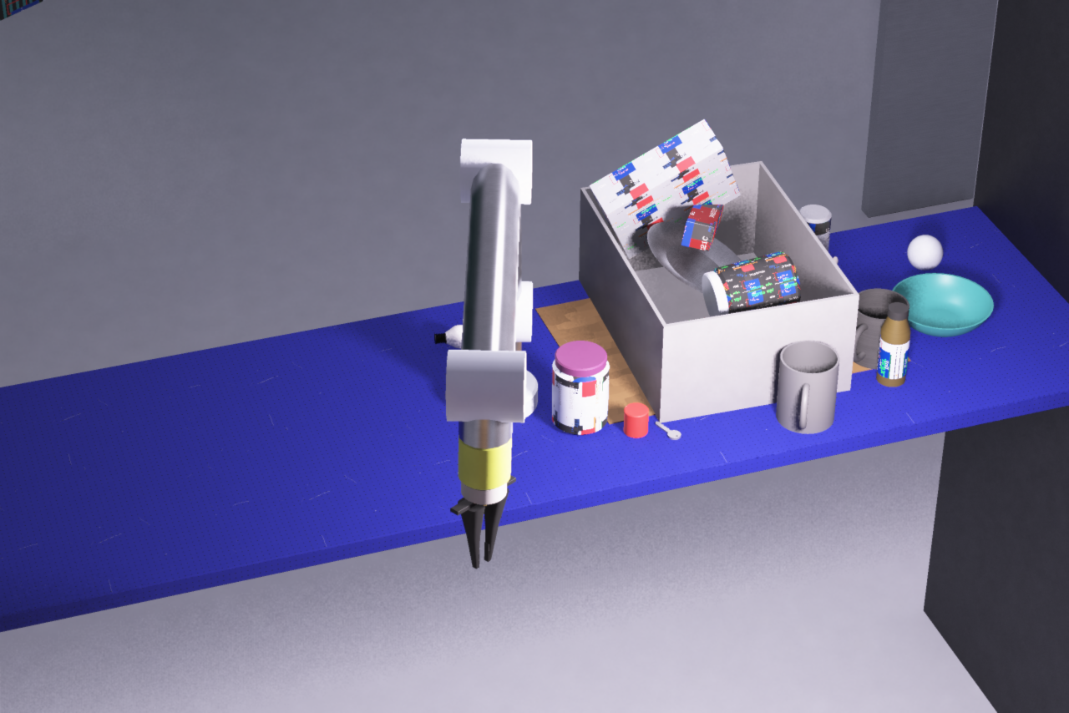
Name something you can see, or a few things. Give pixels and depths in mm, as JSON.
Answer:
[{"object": "key", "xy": [670, 433], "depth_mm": 3629}, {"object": "bowl", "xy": [944, 304], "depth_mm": 3908}]

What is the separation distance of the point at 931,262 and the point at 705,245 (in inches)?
17.92

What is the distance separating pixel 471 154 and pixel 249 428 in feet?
1.87

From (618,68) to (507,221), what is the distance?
3.22m

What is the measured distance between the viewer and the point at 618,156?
6061 mm

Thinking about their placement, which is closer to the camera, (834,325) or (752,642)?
(834,325)

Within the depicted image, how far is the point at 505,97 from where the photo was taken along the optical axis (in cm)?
630.1

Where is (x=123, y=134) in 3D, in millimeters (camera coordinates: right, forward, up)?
(-1011, 6139, 547)

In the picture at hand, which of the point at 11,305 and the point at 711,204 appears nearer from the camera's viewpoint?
the point at 711,204

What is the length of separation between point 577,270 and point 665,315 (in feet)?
5.80

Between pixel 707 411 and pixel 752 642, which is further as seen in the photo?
pixel 752 642

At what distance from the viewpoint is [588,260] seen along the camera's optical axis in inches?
153.40

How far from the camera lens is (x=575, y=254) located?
569.7 centimetres

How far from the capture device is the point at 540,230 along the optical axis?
18.961 feet

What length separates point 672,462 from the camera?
11.742 feet

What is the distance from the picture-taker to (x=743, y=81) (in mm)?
6376

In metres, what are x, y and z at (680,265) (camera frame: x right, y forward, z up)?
(0.220, 3.762, 0.138)

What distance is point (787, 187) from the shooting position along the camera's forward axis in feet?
19.50
